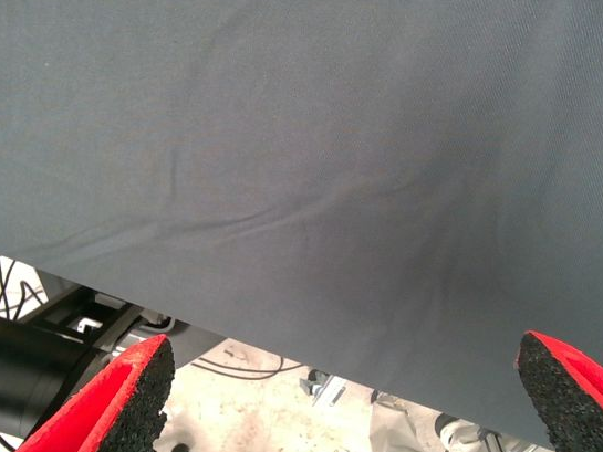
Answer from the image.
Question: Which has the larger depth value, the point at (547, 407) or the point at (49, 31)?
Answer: the point at (49, 31)

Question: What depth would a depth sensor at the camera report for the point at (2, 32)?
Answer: ~8.1 inches

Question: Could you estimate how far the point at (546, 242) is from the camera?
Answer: ~9.0 inches

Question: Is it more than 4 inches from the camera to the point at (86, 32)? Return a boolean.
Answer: true

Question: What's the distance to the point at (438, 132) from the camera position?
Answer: ~8.3 inches

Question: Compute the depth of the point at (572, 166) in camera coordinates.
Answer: ~8.4 inches

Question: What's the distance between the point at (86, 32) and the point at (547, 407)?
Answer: ~9.1 inches

